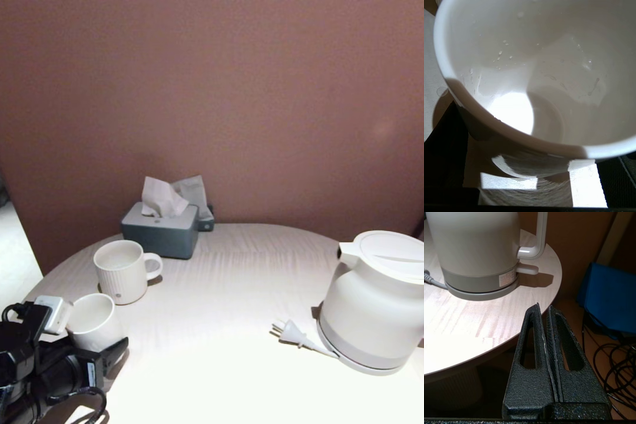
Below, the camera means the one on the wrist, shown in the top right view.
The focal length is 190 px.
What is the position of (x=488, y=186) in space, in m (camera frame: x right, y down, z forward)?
(-0.030, 0.058, 0.135)

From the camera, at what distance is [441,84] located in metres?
0.158

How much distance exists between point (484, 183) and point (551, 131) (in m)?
0.066

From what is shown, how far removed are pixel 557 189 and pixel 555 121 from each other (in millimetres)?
53

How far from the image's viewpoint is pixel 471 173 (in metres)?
0.136

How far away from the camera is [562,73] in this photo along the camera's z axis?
13.6cm

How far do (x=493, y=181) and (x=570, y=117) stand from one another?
7.5cm

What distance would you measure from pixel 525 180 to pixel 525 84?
7.6 cm

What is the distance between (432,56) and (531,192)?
14.4cm

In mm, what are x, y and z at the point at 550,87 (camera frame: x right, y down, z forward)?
(16, -15, 154)

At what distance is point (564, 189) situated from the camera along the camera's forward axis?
5.80 inches

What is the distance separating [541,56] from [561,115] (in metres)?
0.051

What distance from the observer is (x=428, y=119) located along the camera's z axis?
143 mm

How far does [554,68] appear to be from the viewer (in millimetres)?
139

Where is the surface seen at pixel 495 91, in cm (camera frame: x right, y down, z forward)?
(-2.8, -1.1, 15.3)

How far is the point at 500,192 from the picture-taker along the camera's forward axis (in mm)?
136

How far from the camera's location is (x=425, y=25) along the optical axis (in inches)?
7.07

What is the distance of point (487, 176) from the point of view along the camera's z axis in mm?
137
